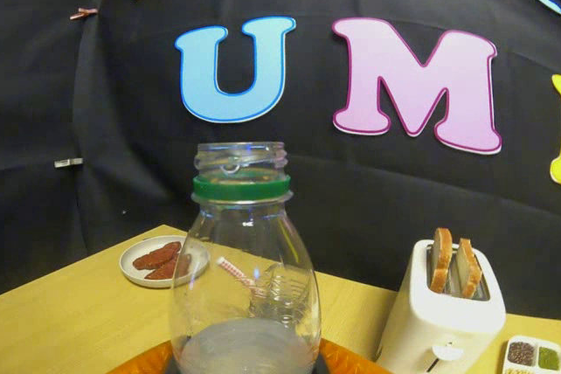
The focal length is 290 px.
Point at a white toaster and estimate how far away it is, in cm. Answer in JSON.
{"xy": [438, 327], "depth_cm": 20.8}
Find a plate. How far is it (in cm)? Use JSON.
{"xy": [128, 265], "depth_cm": 57.9}
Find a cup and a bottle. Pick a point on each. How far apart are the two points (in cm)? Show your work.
Cup: pixel (286, 296), depth ≈ 9.3 cm
Bottle: pixel (244, 310), depth ≈ 9.0 cm
Difference across the image ≈ 1.5 cm
Depth difference = 9.3 - 9.0 = 0.3 cm
Straight-line distance = sqrt(difference across the image^2 + depth difference^2) = sqrt(1.5^2 + 0.3^2) = 1.5 cm
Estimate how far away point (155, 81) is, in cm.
68.8
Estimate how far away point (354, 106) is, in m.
0.48
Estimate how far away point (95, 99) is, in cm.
82.1
